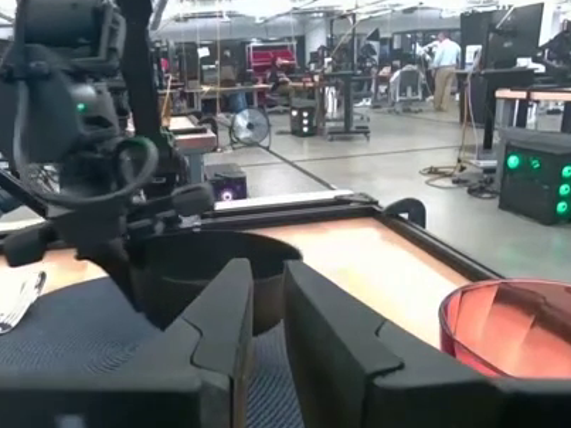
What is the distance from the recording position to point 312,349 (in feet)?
0.27

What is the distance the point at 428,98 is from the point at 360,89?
746 mm

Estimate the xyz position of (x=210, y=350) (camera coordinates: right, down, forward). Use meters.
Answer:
(-0.011, 0.019, 0.063)

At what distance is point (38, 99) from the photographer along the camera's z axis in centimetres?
27.8

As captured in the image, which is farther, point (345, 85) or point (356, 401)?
point (345, 85)

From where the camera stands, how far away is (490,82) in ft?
11.91

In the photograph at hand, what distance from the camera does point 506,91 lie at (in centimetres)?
349.2

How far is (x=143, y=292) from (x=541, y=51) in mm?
3998

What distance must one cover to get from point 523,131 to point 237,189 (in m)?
2.10

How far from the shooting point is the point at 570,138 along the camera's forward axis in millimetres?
3221

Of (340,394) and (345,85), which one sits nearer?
(340,394)

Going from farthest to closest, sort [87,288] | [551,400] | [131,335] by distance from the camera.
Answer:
[87,288] → [131,335] → [551,400]

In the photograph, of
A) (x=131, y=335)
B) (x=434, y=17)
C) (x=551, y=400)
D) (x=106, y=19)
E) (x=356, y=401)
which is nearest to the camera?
(x=551, y=400)

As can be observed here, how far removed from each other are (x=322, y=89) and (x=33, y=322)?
201.38 inches

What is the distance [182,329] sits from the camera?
7.0 centimetres

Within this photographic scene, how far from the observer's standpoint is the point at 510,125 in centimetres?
364.2

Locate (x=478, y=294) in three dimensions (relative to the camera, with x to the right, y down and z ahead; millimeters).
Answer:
(85, 36, 220)

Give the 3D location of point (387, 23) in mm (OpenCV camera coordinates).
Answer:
(1116, -2133, 5267)

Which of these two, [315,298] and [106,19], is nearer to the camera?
[315,298]

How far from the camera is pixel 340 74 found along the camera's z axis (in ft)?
17.42

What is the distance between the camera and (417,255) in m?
0.68

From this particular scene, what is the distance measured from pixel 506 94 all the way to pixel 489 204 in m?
0.80

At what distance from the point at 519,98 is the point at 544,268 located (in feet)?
4.66
